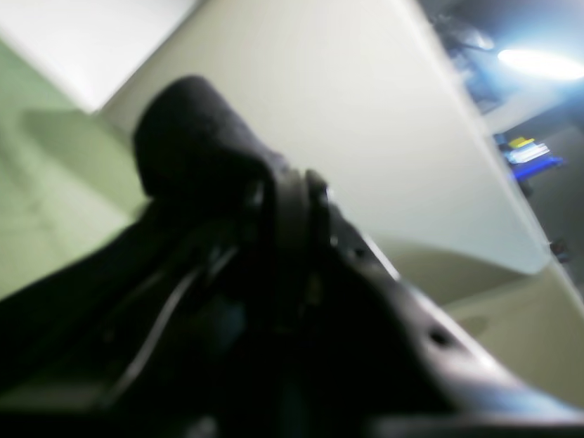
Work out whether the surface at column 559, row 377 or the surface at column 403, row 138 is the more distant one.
the surface at column 559, row 377

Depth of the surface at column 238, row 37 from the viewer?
50.8 cm

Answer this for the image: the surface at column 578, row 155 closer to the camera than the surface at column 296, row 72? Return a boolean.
false

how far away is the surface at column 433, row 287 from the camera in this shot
82.2 cm

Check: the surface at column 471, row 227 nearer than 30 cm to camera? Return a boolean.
false

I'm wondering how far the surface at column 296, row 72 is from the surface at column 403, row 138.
19.4 cm

